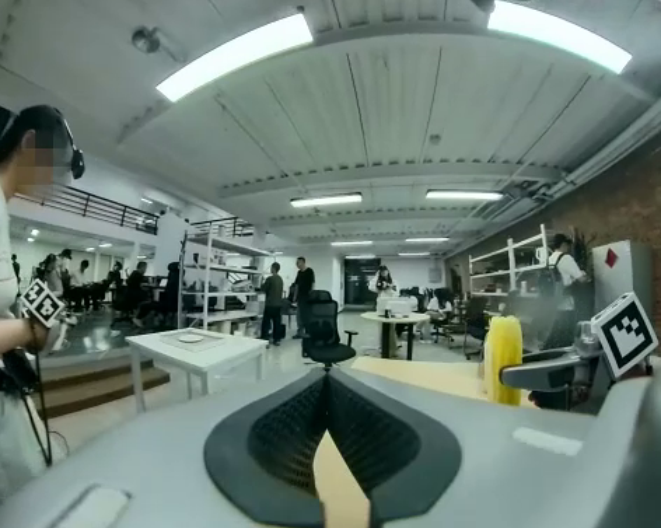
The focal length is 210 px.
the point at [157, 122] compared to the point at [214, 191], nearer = The point at [157, 122]
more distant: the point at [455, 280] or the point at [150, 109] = The point at [455, 280]
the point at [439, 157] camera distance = 2.50 m
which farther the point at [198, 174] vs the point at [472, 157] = The point at [198, 174]
